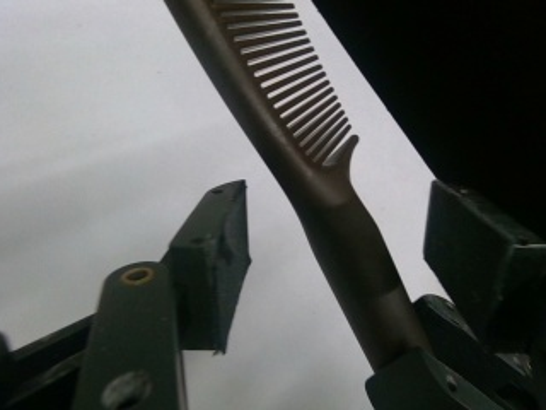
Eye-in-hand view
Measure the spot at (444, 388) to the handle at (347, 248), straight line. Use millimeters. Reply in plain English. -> The Euclidean distance from the spot at (444, 388) to the handle at (347, 248) measures 35 mm.
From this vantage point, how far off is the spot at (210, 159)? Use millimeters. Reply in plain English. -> The spot at (210, 159) appears at a camera distance of 233 mm.
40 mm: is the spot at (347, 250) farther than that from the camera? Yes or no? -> Yes
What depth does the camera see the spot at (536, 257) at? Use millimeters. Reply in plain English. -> From the viewpoint of this photo, the spot at (536, 257) is 68 mm away.
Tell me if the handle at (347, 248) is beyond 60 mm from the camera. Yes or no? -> Yes
